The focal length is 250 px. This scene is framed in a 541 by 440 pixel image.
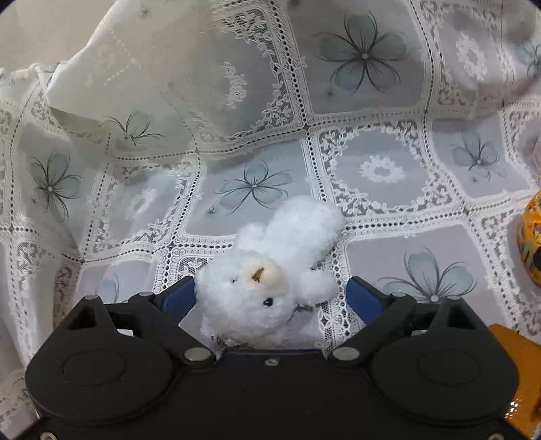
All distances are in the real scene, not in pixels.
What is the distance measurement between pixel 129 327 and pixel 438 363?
107 millimetres

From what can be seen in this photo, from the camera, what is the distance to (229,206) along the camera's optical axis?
0.214 meters

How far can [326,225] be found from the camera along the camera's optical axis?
0.504 feet

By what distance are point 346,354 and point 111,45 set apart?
0.233 m

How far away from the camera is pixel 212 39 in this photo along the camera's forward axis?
15.7 centimetres

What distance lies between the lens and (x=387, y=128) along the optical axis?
22.1 centimetres

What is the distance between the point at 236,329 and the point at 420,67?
9.44 inches

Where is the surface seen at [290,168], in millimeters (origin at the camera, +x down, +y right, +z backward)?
(-49, 17, -232)

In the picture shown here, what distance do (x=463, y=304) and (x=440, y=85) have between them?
0.647 feet

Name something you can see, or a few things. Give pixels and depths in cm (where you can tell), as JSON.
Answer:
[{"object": "white plush bear", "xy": [270, 267], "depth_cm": 11.8}, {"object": "lace tablecloth", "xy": [378, 101]}]

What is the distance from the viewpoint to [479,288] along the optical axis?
4.99 inches

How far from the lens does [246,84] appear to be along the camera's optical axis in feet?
0.625

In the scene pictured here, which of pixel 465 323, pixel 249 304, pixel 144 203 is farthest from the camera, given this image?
pixel 144 203

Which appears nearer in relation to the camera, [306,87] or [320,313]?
[320,313]

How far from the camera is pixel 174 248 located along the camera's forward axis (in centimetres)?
19.1

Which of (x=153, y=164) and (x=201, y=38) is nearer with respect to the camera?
(x=201, y=38)

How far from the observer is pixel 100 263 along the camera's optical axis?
0.193m

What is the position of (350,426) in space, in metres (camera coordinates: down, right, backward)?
(0.041, 0.015, -0.036)
